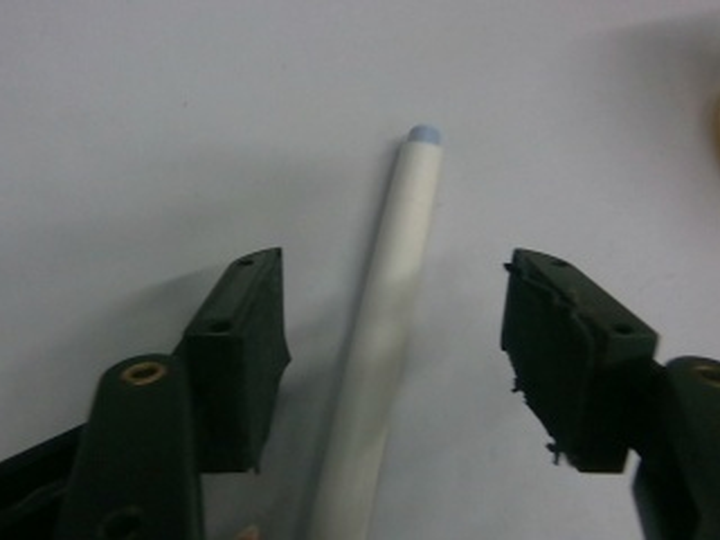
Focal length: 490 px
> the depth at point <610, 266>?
15.9 cm
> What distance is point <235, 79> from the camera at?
14.9 cm
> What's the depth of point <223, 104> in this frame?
14.4 cm
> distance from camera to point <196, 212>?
12.9 cm
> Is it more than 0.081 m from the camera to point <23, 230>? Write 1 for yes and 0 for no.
1
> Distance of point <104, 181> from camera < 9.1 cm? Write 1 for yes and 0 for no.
0
